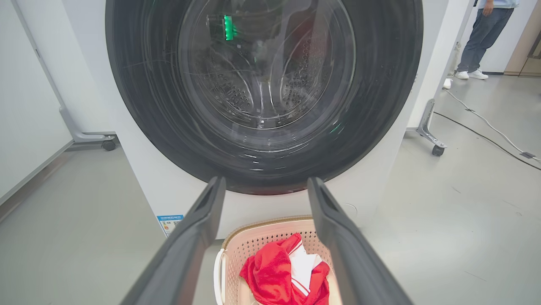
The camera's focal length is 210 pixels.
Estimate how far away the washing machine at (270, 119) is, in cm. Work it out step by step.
Physical size ≈ 50.6 cm
Edge pixels: (111, 119), (408, 119)
Apparent size = 408 - 111 = 297 px
Distance from the camera = focal length × physical size / apparent size = 210 × 50.6 / 297 = 35.8 cm
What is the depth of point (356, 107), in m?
0.337
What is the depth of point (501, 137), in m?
1.057
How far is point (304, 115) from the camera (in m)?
0.376
